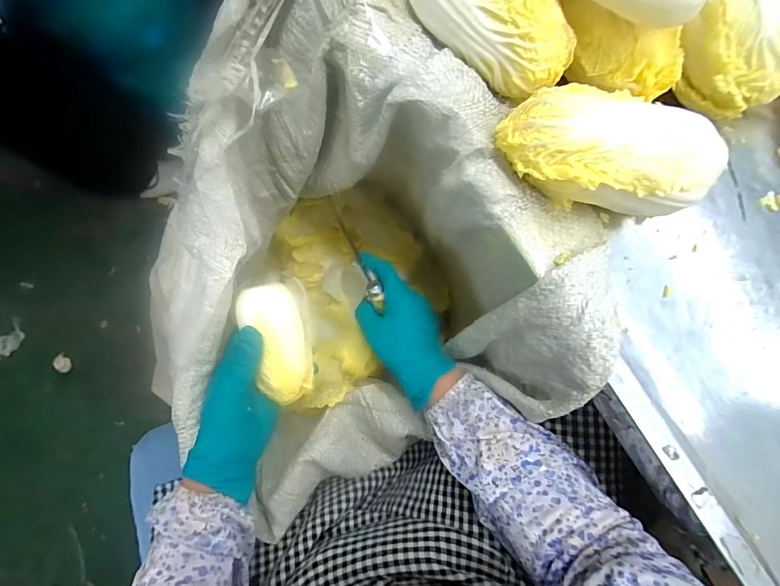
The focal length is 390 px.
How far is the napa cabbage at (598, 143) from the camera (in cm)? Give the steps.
Edge pixels: (496, 126), (724, 170)
Actual size ≈ 15.4 cm
Size in the image = √((724 - 496)² + (170 - 126)²) = 232 px
Depth = focal length × actual size / size in the image = 390 × 15.4 / 232 = 25.9 cm
